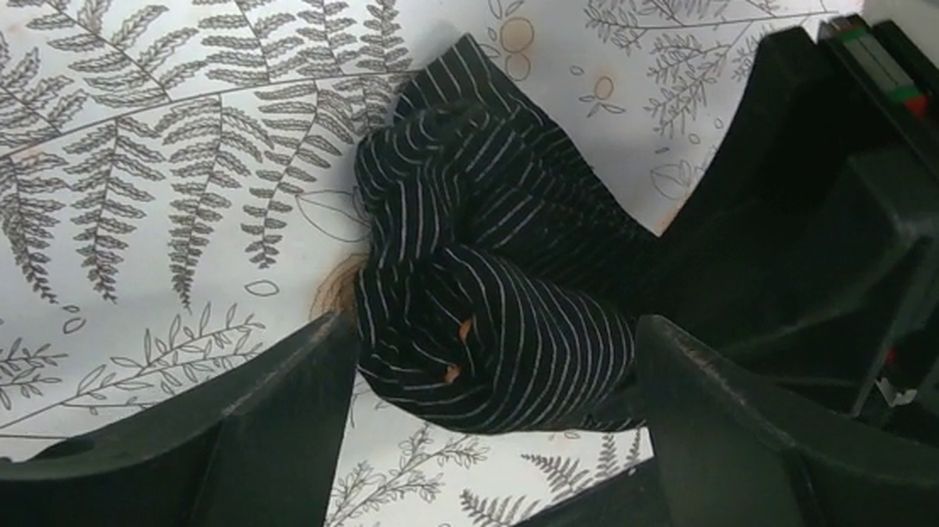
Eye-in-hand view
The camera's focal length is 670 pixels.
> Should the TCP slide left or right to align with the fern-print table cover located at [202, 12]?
Left.
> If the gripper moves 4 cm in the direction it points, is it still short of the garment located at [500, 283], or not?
Nope.
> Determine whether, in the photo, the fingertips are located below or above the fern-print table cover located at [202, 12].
Below.
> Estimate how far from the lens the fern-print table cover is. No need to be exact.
16 cm.
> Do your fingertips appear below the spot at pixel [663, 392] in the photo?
Nope.
